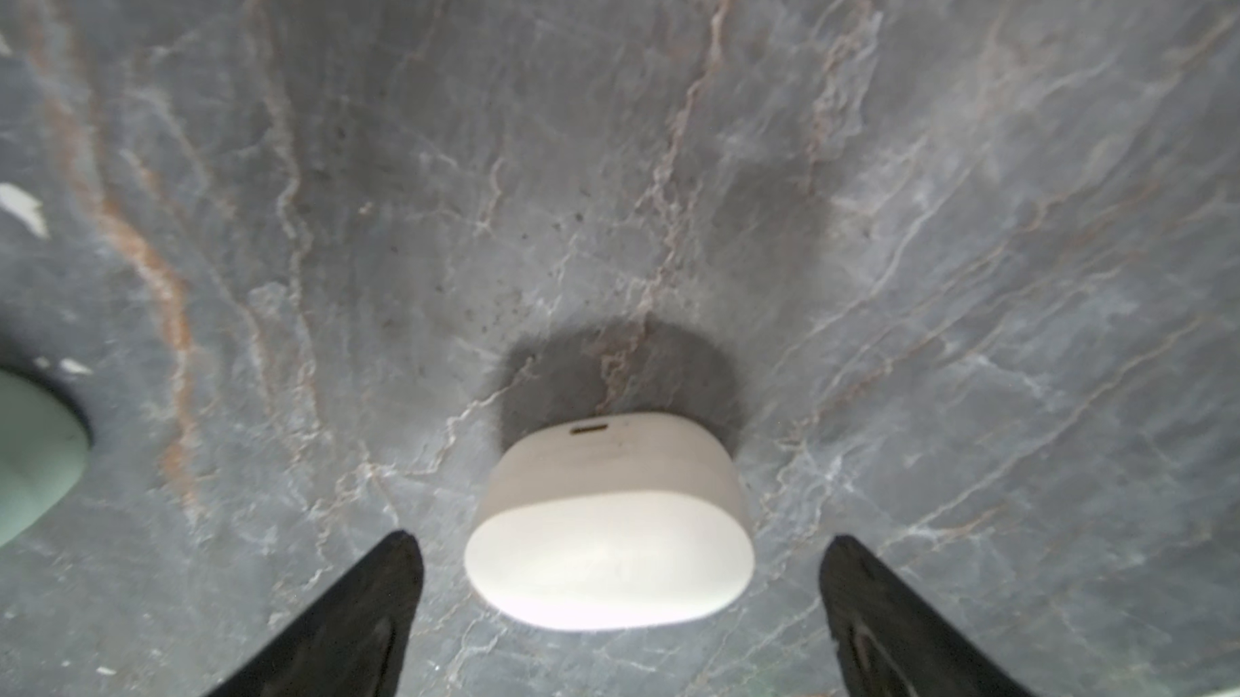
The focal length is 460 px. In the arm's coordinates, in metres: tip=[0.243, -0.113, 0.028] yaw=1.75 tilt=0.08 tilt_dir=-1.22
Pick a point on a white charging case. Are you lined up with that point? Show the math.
White charging case: pixel (608, 541)
Going straight down, the gripper lands at: (619, 555)
Error right in the picture ≈ -0.001 m
Error up in the picture ≈ 0.010 m
Picture right, in the arm's axes = (cos(yaw), sin(yaw)) = (cos(1.75), sin(1.75)) = (-0.178, 0.984)
Picture up, in the arm's axes = (-sin(yaw), cos(yaw)) = (-0.984, -0.178)
Move = error right × picture right + error up × picture up = -0.001 × (-0.178, 0.984) + 0.010 × (-0.984, -0.178) = (-0.010, -0.003) m
Target = tip + move = (0.243, -0.113) + (-0.010, -0.003) = (0.233, -0.116) m
Length of the move = √((-0.010)² + (-0.003)²) = 0.010 m
Lined up (within 0.02 m)? 0.010 < 0.02, so yes
